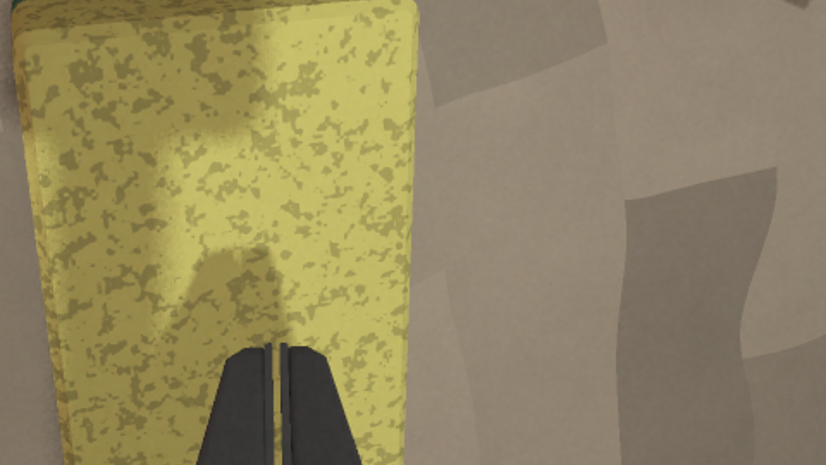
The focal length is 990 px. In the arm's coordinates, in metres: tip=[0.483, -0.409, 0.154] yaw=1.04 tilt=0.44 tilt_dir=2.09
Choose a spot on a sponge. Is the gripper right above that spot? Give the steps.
Sponge: pixel (215, 209)
Spot straight below the gripper: (191, 155)
Error right in the image ≈ 0.004 m
Error up in the image ≈ -0.011 m
Image right, in the arm's axes = (cos(yaw), sin(yaw)) = (cos(1.04), sin(1.04)) = (0.506, 0.862)
Image up, in the arm's axes = (-sin(yaw), cos(yaw)) = (-0.862, 0.506)
Move = error right × image right + error up × image up = 0.004 × (0.506, 0.862) + (-0.011) × (-0.862, 0.506) = (0.012, -0.002) m
New position = tip + move = (0.483, -0.409) + (0.012, -0.002) = (0.495, -0.411) m
Distance to move = √(0.012² + (-0.002)²) = 0.012 m
Lined up (within 0.02 m)? 0.012 < 0.02, so yes
